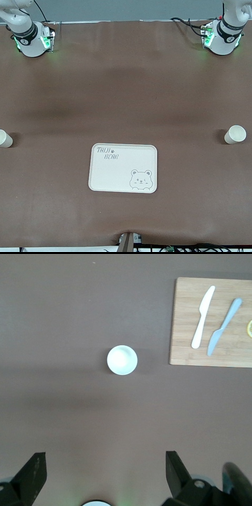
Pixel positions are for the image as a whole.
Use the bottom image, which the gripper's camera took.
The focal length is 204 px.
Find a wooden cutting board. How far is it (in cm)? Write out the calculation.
Location: (181, 307)
Edges: (226, 366), (230, 279)
Apparent span = √((230 − 226)² + (366 − 279)²) = 87 px
True span ≈ 24.1 cm
Distance = focal length × true span / apparent span = 204 × 24.1 / 87 = 56.5 cm
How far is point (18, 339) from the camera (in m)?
0.59
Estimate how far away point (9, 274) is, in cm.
55.1
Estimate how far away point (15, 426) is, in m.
0.64
